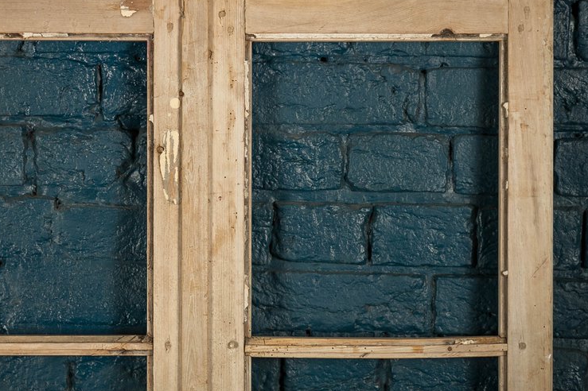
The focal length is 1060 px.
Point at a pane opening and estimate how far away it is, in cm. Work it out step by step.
Position in the image: (374, 189)
Edges: (374, 334), (376, 44)
Size in the image = sqrt((376 - 374)^2 + (334 - 44)^2) = 290 px
Actual size ≈ 31.5 cm
Depth = focal length * actual size / size in the image = 1060 * 31.5 / 290 = 115.1 cm
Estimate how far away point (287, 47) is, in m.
1.140
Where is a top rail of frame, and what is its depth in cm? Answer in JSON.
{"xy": [17, 7], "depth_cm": 109.7}
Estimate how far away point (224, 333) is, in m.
1.090
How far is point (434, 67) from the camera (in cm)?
114.1
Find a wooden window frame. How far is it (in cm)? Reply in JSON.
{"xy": [199, 233], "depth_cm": 109.0}
